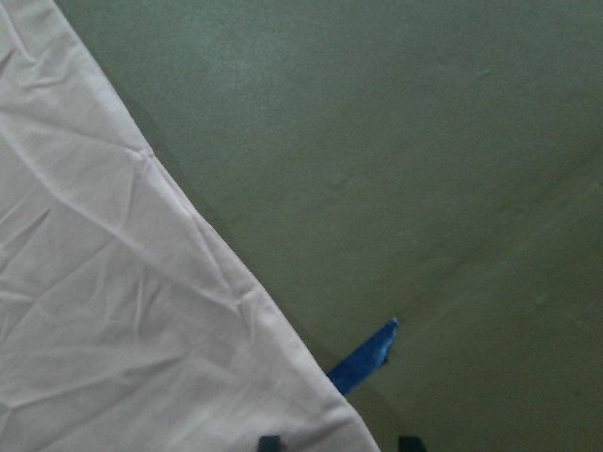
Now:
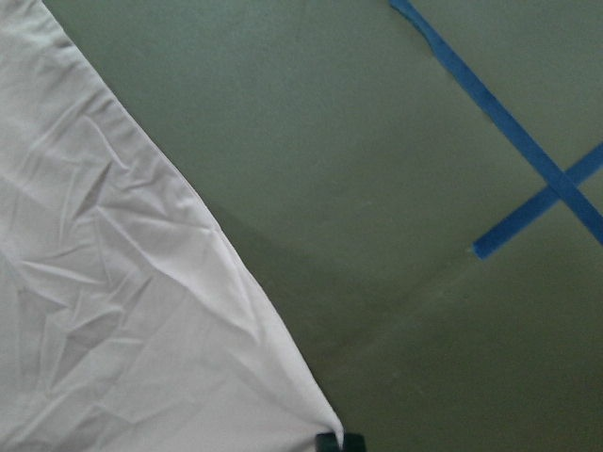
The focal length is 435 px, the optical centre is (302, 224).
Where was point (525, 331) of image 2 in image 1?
out of view
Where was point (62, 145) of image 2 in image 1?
out of view
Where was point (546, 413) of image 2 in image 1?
out of view
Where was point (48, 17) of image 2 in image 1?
out of view
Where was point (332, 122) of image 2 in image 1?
out of view
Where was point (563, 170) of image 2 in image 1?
out of view
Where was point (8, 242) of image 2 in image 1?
out of view
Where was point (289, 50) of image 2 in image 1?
out of view
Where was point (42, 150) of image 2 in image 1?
out of view
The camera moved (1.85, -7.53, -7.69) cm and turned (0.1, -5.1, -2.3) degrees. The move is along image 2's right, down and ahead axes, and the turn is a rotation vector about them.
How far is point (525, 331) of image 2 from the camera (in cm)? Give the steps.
In image 1: out of view, so can't triangulate
Depth by eye ≈ 23.2 cm
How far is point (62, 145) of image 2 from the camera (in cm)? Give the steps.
In image 1: out of view, so can't triangulate
Depth by eye ≈ 28.8 cm
